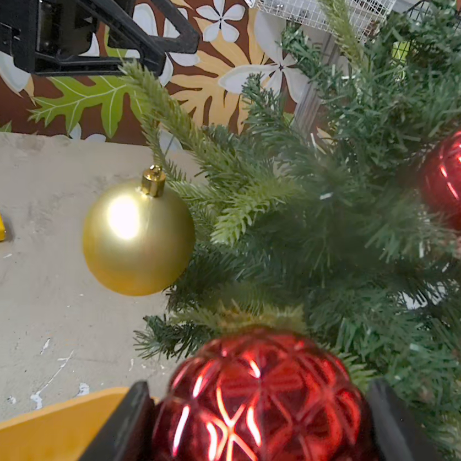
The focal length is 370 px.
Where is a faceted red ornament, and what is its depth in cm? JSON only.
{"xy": [262, 445], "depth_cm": 6.9}
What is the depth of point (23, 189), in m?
0.551
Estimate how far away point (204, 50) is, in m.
0.752
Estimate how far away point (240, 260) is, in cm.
26.7
